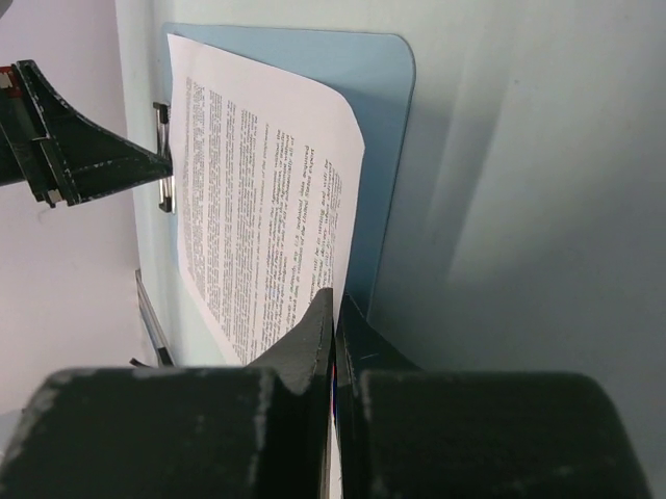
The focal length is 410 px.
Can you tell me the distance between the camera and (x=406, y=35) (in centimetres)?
10.0

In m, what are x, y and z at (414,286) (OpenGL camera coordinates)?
(0.021, -0.009, -0.114)

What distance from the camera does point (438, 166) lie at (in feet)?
0.33

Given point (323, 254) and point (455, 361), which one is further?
point (323, 254)

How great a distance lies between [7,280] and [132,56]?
37.2 cm

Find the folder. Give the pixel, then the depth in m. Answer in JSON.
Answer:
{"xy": [384, 115], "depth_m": 0.114}

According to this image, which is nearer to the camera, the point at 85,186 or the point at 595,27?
the point at 595,27

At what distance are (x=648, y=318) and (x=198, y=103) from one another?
0.865 ft

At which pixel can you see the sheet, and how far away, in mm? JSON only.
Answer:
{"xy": [261, 197], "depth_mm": 198}

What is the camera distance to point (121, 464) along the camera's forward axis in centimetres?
2.9

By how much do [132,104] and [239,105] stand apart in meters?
0.37

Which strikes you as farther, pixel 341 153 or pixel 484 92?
pixel 341 153

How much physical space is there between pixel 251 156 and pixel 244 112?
0.02m

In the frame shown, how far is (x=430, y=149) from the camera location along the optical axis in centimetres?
10.1

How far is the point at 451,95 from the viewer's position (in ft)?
0.30

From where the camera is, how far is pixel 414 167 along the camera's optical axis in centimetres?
10.6

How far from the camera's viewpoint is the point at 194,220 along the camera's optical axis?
12.41 inches

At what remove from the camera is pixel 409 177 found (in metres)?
0.11

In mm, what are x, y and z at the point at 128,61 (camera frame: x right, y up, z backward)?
(-247, 225, -475)
